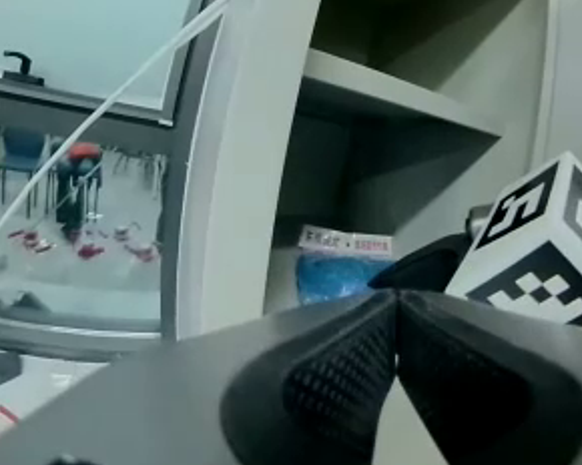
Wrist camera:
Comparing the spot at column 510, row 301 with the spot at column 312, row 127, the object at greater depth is the spot at column 312, row 127.
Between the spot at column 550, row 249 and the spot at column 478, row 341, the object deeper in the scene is the spot at column 550, row 249.
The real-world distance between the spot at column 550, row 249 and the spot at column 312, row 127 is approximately 20.7 inches.
